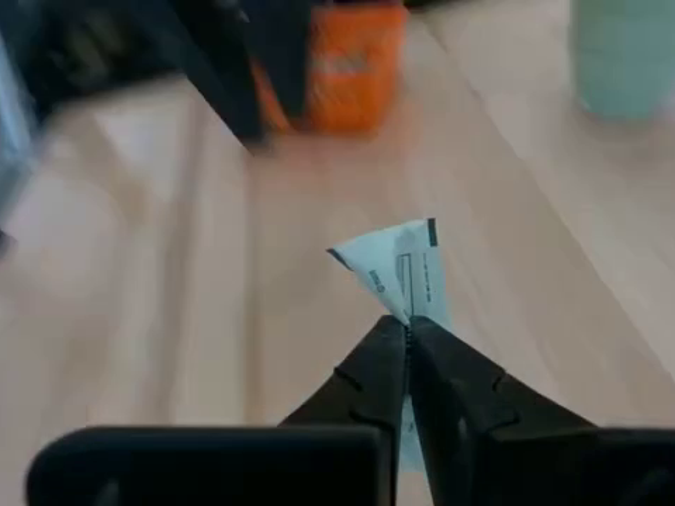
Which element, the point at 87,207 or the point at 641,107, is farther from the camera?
the point at 87,207

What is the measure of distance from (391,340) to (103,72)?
0.554 m

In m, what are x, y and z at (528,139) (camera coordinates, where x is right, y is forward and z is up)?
(0.135, 0.315, 0.080)

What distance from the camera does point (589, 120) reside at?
1.034ft

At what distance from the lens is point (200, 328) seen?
0.268 m

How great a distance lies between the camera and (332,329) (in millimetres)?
247

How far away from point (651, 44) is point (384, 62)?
0.585 ft

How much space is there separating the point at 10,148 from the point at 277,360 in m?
0.392

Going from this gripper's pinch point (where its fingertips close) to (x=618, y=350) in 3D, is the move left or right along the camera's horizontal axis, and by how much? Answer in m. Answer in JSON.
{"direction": "right", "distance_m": 0.114}

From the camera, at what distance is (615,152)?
288 mm

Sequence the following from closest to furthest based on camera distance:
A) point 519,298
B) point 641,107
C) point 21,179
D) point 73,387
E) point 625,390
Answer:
point 625,390 < point 519,298 < point 73,387 < point 641,107 < point 21,179

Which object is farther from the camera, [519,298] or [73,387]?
[73,387]

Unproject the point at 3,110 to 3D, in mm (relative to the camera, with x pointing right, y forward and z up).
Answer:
(-326, 457, 140)

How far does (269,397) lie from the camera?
22.8 cm

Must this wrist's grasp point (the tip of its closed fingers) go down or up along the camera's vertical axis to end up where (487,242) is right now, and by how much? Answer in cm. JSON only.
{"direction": "up", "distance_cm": 2.5}

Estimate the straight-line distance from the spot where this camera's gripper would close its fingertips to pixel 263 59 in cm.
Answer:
9.6

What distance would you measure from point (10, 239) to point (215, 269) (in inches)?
7.73

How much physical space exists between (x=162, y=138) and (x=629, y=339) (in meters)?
0.400

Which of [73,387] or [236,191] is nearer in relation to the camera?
[73,387]

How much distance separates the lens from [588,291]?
0.226 metres

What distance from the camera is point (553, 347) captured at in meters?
0.211

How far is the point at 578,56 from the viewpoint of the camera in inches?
11.60

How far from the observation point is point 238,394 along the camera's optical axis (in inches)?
9.19

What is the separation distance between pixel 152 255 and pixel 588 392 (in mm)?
276

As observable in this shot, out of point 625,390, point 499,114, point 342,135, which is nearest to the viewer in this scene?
point 625,390

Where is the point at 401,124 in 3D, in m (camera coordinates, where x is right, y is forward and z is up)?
(0.051, 0.360, 0.102)

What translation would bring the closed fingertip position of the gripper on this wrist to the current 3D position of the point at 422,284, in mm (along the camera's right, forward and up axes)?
(5, 2, 11)
